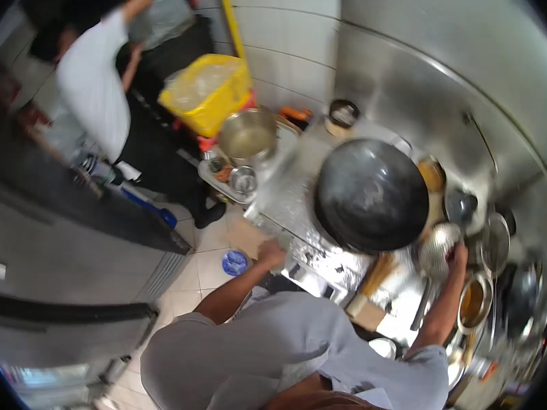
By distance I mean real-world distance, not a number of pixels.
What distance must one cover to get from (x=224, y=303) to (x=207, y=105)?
80.3 cm

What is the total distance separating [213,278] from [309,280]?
1.000m

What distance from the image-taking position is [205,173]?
94.9 cm

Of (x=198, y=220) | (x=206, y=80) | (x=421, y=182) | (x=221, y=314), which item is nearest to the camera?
(x=221, y=314)

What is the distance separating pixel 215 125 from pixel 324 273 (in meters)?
0.843

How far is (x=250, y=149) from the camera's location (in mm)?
991

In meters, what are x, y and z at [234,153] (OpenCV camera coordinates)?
(-0.193, -0.254, 1.000)

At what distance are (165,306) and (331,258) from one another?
1326 mm

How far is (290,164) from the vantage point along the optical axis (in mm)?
939

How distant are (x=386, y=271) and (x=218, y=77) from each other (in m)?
1.097

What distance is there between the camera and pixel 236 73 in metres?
0.837

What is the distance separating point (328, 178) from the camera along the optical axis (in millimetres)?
692

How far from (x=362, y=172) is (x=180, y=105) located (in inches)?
33.88

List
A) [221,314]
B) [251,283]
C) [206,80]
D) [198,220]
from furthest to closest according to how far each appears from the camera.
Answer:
1. [198,220]
2. [206,80]
3. [251,283]
4. [221,314]

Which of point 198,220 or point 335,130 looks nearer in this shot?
point 335,130

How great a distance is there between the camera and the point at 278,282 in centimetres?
141.8

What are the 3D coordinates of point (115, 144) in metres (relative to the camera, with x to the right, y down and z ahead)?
(-0.595, -0.222, 0.602)

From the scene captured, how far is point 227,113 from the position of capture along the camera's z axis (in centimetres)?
95.7

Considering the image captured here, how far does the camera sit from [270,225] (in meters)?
0.853

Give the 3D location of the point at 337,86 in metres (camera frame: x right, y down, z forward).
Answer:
(0.325, -0.591, 0.896)

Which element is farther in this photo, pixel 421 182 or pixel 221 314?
pixel 421 182

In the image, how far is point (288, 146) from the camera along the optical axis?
951 mm
